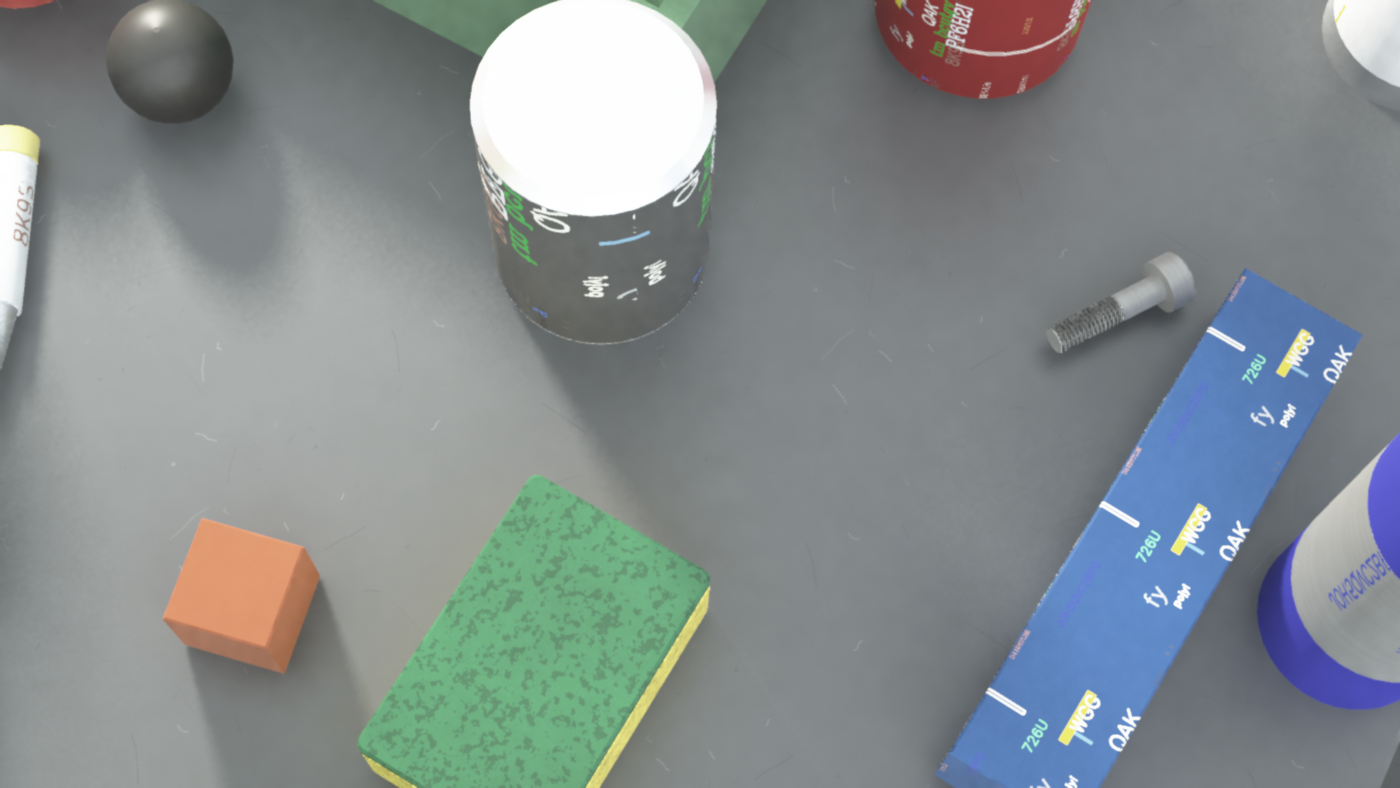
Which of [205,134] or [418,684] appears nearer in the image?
[418,684]

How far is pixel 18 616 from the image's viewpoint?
0.68 metres

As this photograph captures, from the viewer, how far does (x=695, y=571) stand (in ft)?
2.15

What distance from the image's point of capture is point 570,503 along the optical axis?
2.168 feet

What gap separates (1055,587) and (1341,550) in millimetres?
90

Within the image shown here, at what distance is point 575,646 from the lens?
0.65 metres

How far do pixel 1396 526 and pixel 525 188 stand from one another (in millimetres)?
263

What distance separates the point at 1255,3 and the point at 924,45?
5.29 inches

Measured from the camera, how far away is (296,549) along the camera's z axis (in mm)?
657

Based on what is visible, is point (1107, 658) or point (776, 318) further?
point (776, 318)

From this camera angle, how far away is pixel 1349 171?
0.75 meters

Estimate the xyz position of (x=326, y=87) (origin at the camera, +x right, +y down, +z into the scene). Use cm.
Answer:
(-13.3, -11.0, 75.3)

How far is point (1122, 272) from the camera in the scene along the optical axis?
2.404 ft

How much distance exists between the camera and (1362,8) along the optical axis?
0.73 m

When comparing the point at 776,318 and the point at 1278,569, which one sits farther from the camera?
the point at 776,318

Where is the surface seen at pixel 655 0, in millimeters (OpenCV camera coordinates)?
(-16, -143, 764)

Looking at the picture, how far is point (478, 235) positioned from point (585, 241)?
0.10 m
